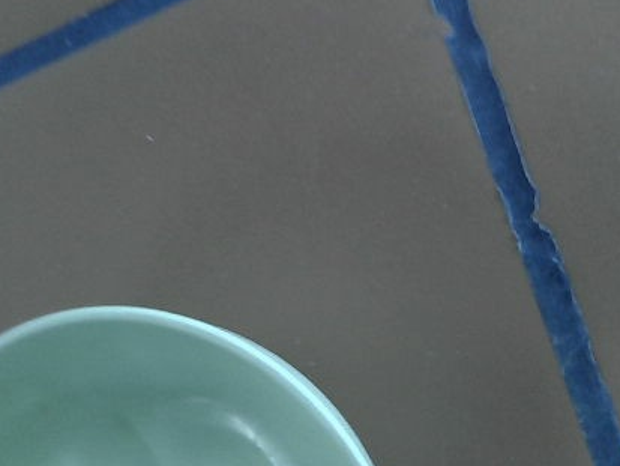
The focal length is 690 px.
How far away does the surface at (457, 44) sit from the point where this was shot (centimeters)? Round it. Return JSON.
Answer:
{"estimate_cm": 20}
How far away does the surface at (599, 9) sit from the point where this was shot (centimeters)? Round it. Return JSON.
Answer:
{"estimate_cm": 19}
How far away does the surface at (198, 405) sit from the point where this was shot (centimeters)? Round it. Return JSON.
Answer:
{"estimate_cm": 20}
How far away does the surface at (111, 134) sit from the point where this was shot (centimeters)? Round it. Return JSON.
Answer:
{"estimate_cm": 22}
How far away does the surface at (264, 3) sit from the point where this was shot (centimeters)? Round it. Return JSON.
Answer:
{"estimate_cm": 21}
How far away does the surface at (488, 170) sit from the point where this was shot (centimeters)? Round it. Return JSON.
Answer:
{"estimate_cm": 19}
